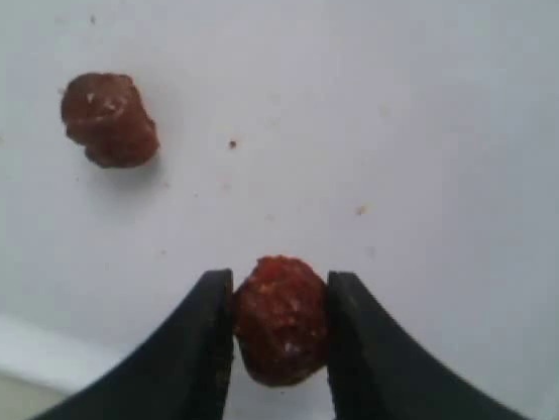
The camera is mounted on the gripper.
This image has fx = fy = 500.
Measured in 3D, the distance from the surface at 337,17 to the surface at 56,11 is 7.0 centimetres.
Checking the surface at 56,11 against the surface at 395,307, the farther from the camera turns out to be the surface at 395,307.
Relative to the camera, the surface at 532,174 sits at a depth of 12.5 centimetres.
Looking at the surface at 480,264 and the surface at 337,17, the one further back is the surface at 480,264.
